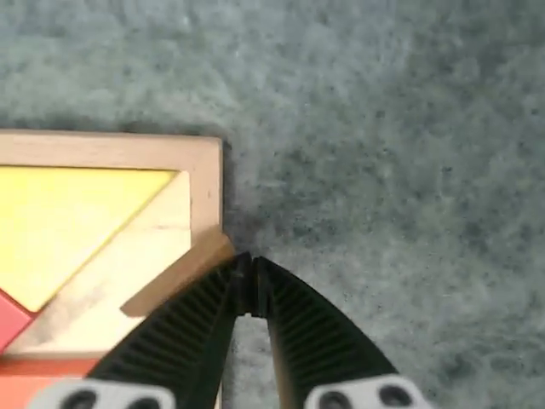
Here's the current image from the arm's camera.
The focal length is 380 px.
Query: From the camera, how far is the spot at pixel (249, 259)?
Result: 0.127 metres.
Query: Give me the direct distance from the spot at pixel (456, 305) to the spot at pixel (117, 248).
Result: 0.121 metres.
Query: How far do you reckon the spot at pixel (71, 371) is from the spot at pixel (249, 197)?
Result: 0.091 metres.
Query: Depth to the spot at pixel (177, 158), please.
Result: 0.116 metres.
Query: Tell me the distance from the camera to the spot at pixel (249, 197).
Result: 0.128 metres.
Query: So how far away from us is the spot at pixel (173, 131) in this picture?
Result: 0.121 metres.
Query: Can you measure the spot at pixel (249, 259) to the spot at pixel (177, 158)?
Result: 0.040 metres.
